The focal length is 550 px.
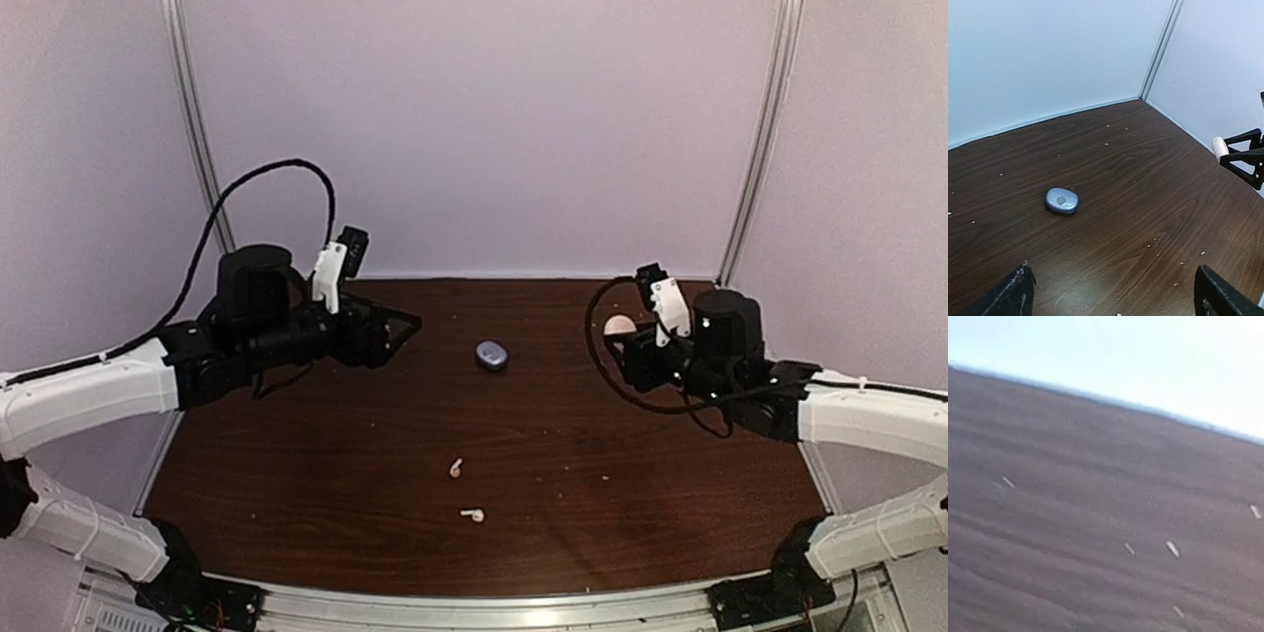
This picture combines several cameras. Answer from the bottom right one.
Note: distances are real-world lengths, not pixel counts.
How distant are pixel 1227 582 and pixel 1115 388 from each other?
0.243 m

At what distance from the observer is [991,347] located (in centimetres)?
55.0

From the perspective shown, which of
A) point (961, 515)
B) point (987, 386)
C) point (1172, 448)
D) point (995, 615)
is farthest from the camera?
point (987, 386)

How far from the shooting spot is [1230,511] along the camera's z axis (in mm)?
439

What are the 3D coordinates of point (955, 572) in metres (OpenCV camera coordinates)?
(-0.101, 0.067, 0.356)

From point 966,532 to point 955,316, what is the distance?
26.1cm

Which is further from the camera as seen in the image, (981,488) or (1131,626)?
(981,488)

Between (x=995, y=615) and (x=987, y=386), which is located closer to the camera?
(x=995, y=615)

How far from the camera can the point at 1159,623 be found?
350 millimetres

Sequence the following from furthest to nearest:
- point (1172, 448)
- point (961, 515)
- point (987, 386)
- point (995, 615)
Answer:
point (987, 386)
point (1172, 448)
point (961, 515)
point (995, 615)

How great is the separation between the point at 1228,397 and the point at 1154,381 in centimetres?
7.4

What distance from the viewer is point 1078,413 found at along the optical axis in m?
0.510

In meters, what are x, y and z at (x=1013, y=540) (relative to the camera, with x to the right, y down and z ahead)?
(-0.065, 0.047, 0.385)

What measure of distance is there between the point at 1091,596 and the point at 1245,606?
10.9 cm

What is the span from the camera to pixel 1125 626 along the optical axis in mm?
345

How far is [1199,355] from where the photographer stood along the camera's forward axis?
507 mm

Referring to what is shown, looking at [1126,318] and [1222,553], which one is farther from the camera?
[1126,318]

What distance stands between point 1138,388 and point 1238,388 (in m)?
0.099

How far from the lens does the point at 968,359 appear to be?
56.0cm

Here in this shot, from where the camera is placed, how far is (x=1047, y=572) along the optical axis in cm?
36.8

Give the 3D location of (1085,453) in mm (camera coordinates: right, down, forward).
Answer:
(-18, -18, 469)

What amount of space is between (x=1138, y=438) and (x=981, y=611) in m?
0.225

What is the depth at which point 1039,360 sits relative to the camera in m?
0.548
